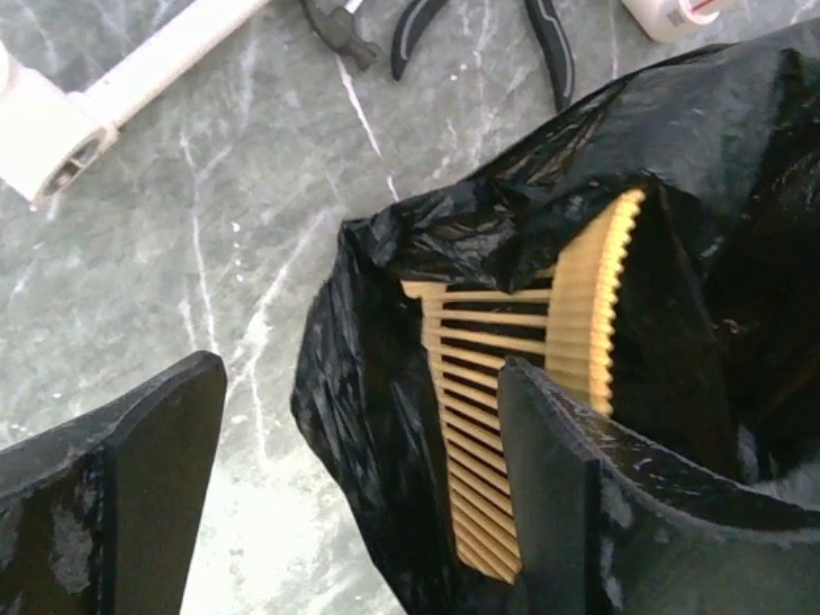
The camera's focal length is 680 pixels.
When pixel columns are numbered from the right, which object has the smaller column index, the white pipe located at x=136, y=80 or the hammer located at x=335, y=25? the hammer
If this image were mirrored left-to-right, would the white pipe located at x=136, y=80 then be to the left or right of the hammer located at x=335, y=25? right
